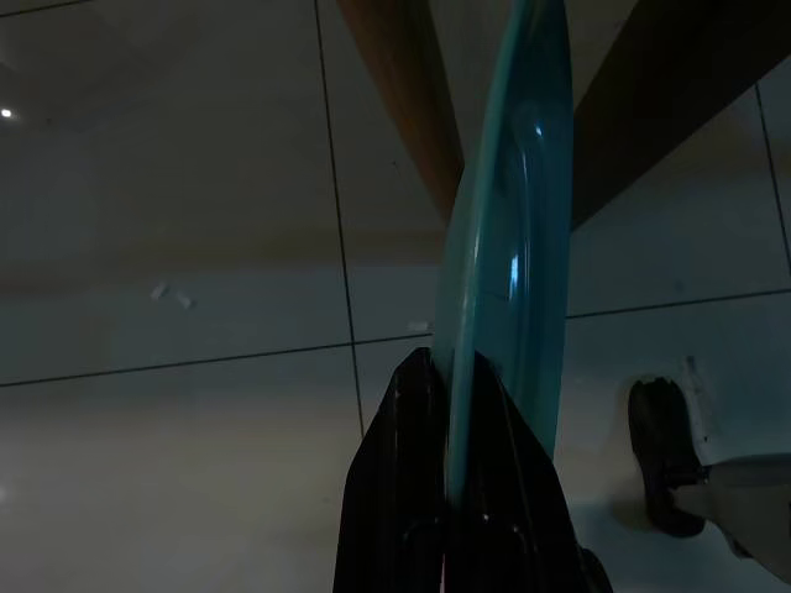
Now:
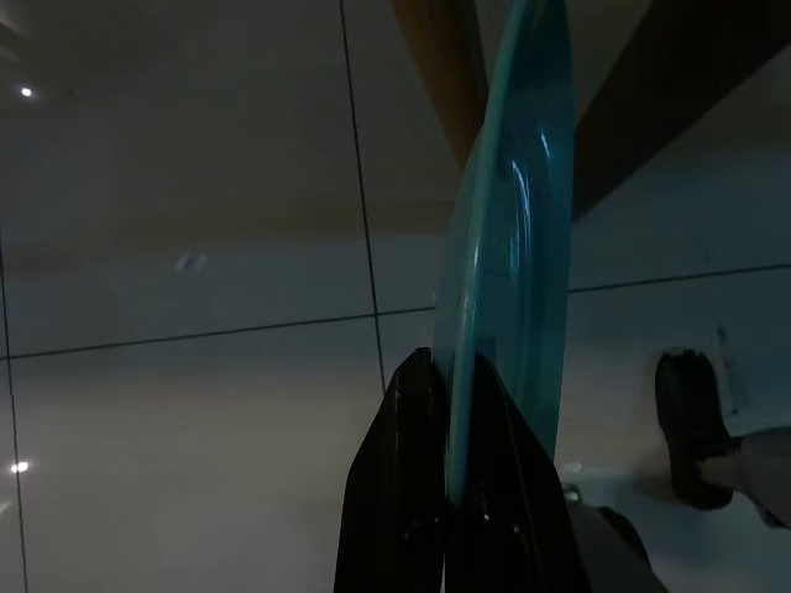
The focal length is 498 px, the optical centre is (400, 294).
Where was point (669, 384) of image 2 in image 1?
[641, 413]
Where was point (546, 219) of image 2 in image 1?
moved
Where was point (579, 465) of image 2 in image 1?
hidden
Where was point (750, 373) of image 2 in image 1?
[720, 401]
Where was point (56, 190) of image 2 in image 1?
[37, 219]
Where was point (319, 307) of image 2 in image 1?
[297, 336]
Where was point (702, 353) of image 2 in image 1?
[673, 381]
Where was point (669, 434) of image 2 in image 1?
[642, 462]
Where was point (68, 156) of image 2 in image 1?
[50, 185]
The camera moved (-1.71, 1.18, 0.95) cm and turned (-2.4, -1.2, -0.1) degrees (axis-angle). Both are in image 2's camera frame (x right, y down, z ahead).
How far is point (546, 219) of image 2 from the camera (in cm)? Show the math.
In image 1: it moved, so can't triangulate
Estimated depth ≈ 19.1 cm
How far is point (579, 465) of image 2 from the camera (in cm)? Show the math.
In image 1: hidden, so can't triangulate
Estimated depth ≈ 64.0 cm
